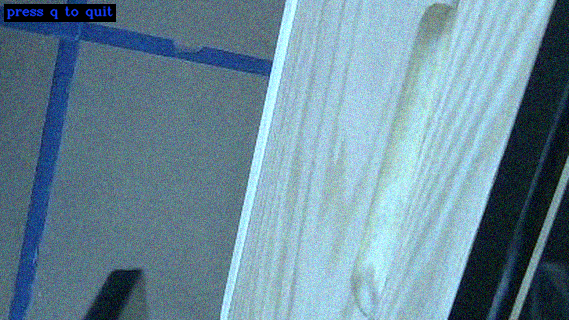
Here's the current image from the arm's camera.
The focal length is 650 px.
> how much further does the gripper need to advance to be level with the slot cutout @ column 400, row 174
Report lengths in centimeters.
8.8 cm
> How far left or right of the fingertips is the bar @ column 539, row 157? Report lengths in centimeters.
3.7 cm right
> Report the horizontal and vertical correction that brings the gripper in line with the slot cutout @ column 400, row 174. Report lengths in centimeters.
2.7 cm right, 0.4 cm up
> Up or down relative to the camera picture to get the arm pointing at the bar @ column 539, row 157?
Up
